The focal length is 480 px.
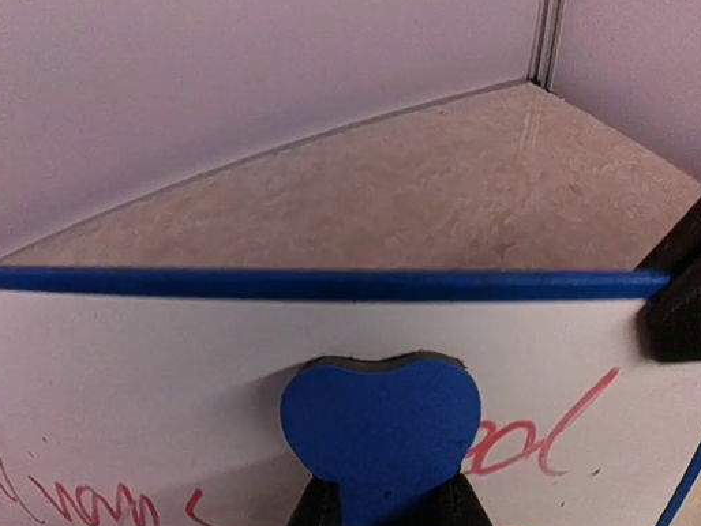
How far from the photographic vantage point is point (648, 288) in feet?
0.299

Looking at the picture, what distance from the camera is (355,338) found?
0.326ft

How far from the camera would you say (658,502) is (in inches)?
4.55

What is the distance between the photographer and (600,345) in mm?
97

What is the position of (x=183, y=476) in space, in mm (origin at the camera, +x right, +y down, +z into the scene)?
(-45, 56, 115)

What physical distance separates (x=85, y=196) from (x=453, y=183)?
16.11 inches

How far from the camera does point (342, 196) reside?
478mm

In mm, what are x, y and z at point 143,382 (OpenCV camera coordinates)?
(-49, 28, 104)

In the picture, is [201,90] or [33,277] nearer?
[33,277]

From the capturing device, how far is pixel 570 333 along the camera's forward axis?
97 mm

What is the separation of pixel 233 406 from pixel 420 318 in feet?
0.157

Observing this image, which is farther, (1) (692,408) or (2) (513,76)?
(2) (513,76)

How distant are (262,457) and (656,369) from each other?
0.099m

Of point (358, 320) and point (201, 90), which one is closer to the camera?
point (358, 320)

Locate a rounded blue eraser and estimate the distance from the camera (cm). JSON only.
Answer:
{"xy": [379, 440], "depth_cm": 8.6}

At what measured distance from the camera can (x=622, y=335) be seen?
96 mm

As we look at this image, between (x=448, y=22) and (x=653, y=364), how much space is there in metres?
0.613

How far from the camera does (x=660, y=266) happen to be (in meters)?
0.094
